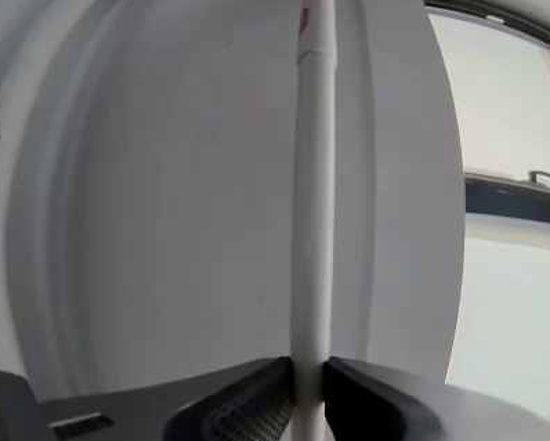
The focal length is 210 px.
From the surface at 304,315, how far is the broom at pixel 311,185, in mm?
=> About 62 millimeters.
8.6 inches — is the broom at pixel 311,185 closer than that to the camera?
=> Yes.
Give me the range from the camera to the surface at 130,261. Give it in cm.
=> Around 30.8 centimeters.
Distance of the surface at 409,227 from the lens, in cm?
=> 17.1 centimeters, roughly.
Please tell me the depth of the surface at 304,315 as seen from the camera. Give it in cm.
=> Around 9.0 centimeters.
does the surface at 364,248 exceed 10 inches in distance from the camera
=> No.
